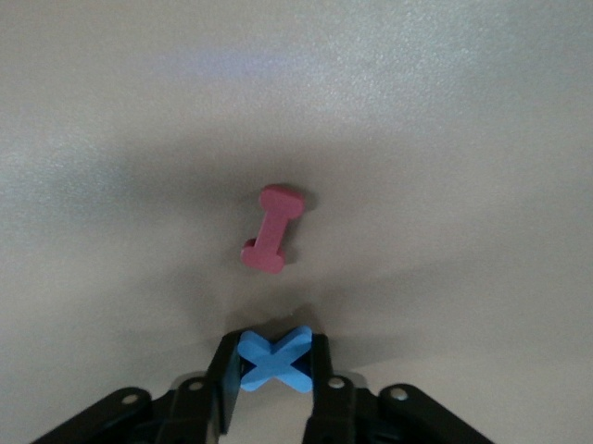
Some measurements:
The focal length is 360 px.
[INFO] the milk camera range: no milk in view
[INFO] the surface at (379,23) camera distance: 11.6cm
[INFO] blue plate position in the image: blue plate not found
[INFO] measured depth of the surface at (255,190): 13.2cm
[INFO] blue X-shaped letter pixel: (274,360)
